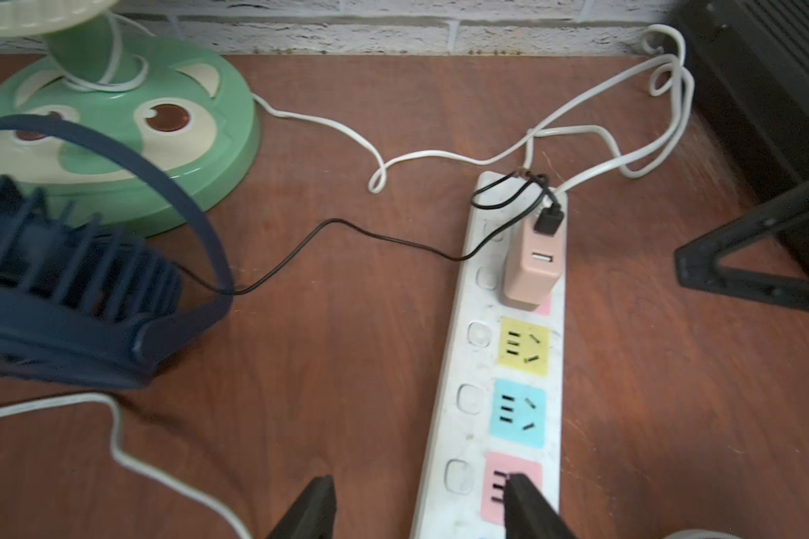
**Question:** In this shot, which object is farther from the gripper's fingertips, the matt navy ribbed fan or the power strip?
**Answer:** The matt navy ribbed fan.

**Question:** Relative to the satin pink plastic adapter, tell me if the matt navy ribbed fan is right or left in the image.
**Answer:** Left.

